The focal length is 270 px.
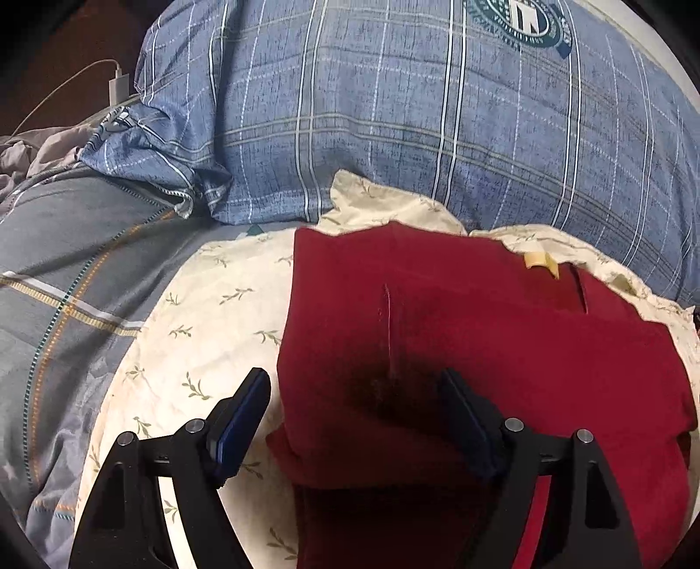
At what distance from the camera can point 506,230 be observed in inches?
10.00

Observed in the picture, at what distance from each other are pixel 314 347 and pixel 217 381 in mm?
64

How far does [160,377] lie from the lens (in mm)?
136

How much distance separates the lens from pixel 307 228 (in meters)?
0.168

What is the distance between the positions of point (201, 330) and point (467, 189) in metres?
0.268

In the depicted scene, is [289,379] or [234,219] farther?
[234,219]

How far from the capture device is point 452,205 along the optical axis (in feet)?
0.846

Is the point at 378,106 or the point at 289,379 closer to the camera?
the point at 289,379

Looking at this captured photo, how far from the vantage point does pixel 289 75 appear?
211 millimetres

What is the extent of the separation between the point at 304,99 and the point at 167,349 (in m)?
0.261

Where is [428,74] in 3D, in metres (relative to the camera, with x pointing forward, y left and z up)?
(0.194, -0.076, 0.227)

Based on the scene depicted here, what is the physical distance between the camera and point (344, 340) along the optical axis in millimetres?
129

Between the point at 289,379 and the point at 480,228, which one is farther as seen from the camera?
the point at 480,228

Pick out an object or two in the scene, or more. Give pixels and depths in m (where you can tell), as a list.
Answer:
- big blue plaid pillow [438,123]: 0.215 m
- tan label [538,261]: 0.212 m
- dark red garment [481,328]
- cream leaf-print cloth [210,333]: 0.160 m

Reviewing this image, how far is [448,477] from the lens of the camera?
93mm

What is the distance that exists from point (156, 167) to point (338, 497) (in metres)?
0.329

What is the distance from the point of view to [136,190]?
20.7 cm

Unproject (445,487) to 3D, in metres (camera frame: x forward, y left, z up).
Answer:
(0.091, -0.040, -0.082)
